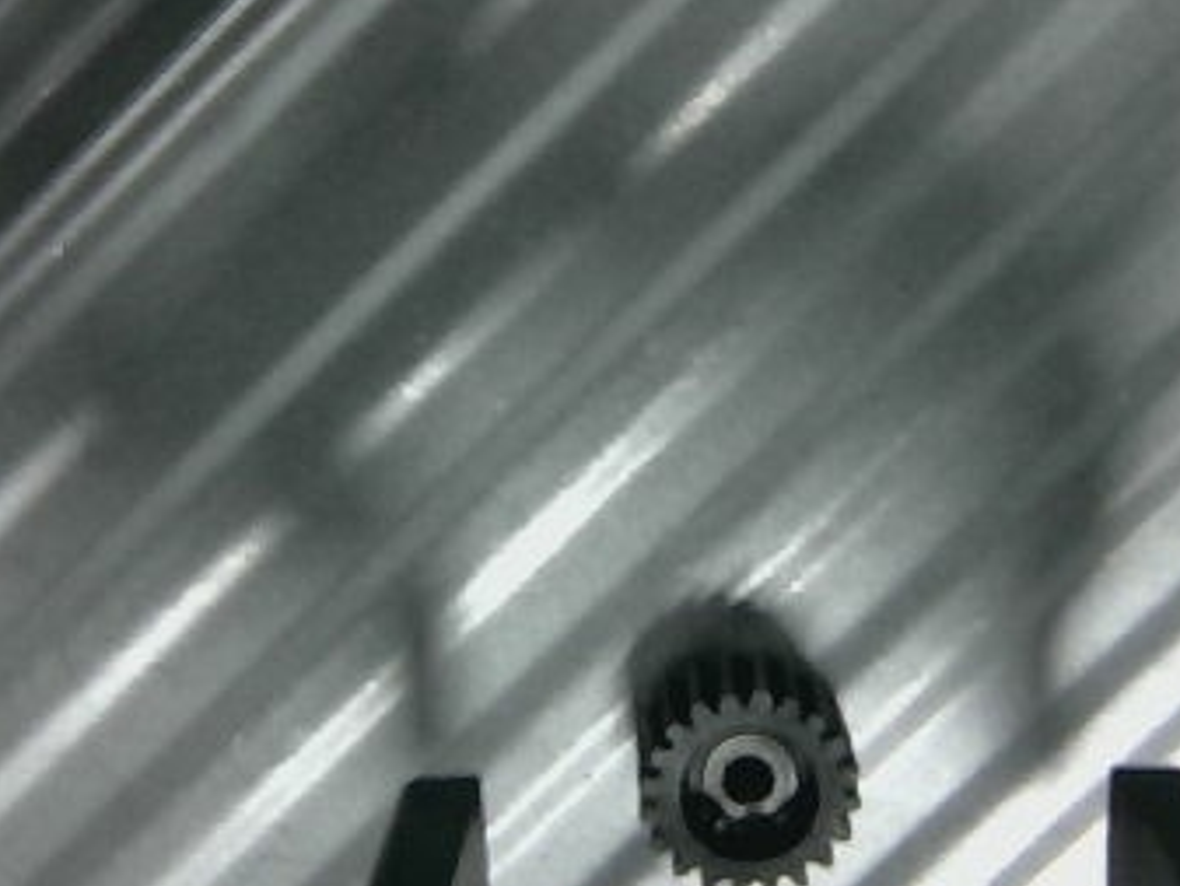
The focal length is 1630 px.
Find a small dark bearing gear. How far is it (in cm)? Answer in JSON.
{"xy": [747, 751], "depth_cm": 16.1}
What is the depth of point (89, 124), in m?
0.158
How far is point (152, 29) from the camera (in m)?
0.157
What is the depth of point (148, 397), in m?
0.161
